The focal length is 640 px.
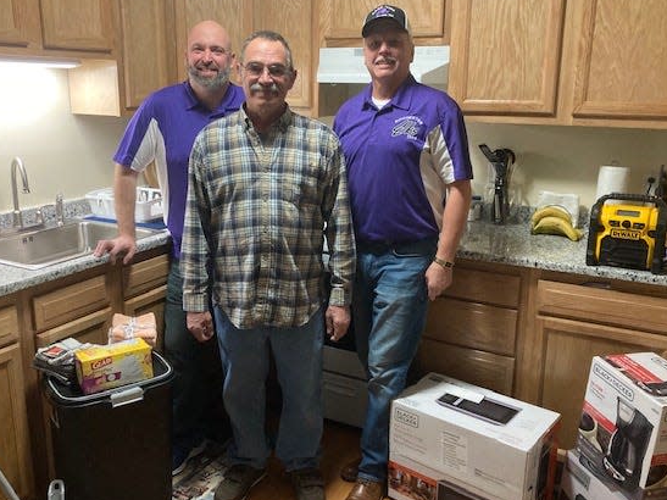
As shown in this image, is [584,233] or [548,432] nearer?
[548,432]

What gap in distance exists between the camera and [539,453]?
194 cm

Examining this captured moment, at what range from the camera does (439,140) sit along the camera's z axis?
1939 mm

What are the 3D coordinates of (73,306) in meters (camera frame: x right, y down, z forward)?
(-0.85, 0.18, 2.06)

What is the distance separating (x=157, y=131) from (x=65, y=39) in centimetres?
49

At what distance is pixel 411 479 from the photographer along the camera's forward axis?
2.16 metres

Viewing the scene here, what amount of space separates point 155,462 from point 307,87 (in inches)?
64.9

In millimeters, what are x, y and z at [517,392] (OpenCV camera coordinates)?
(678, 524, 2369)

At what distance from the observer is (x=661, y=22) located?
84.4 inches

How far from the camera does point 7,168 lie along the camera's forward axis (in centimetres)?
248

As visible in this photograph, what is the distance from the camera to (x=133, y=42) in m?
2.53

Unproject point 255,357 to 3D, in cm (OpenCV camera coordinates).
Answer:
(-25, 35, 205)

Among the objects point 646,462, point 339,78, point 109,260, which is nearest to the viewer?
point 646,462

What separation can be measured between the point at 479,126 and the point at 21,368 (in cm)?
203

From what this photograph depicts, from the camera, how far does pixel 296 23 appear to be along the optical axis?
2728 millimetres

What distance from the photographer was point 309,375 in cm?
207

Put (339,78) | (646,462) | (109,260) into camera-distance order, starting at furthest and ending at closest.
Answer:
(339,78), (109,260), (646,462)

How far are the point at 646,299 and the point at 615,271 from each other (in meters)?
0.13

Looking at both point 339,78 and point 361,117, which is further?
point 339,78

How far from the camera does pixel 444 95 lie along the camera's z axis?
1989 millimetres

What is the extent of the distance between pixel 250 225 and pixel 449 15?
122 cm

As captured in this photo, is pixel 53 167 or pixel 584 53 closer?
pixel 584 53

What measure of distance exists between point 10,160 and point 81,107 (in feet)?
1.22
